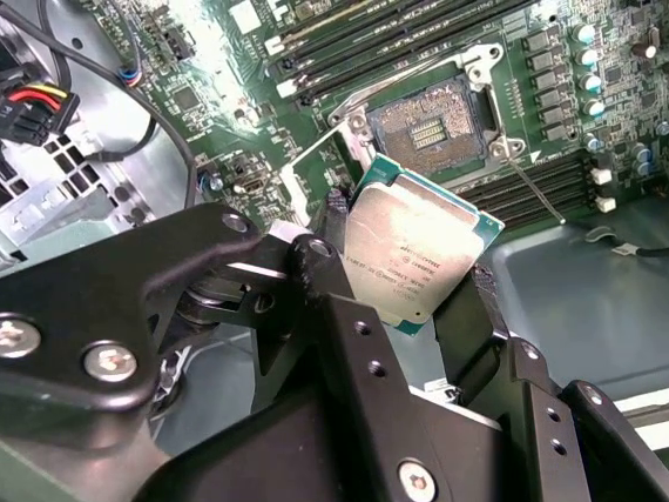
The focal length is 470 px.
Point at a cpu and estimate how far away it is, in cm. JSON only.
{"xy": [406, 247], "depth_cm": 14.5}
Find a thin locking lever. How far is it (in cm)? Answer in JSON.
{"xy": [538, 191], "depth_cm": 29.2}
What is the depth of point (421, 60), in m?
0.250
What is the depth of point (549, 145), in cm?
27.7
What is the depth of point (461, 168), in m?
0.286
